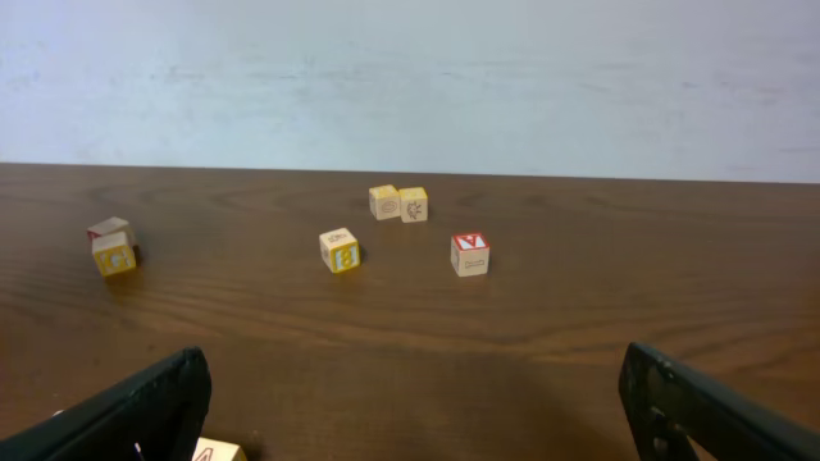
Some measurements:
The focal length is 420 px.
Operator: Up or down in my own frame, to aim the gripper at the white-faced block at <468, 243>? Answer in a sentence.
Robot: To aim directly at the white-faced block at <468, 243>, the end effector must shift, in its own frame, down.
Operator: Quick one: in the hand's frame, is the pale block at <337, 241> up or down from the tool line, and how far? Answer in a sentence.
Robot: The gripper's vertical error to the pale block at <337, 241>, expressed in its own frame, is 105mm down.
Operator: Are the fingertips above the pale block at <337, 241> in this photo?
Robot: No.
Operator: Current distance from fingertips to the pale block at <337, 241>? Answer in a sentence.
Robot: The separation between the fingertips and the pale block at <337, 241> measures 311mm.
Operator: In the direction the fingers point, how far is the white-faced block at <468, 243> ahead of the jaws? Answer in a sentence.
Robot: The remaining forward travel before the fingers are even with the white-faced block at <468, 243> is 274mm.
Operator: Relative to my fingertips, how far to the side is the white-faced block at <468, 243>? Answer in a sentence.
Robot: The lateral shift required before the jaws line up with the white-faced block at <468, 243> is 55mm right.
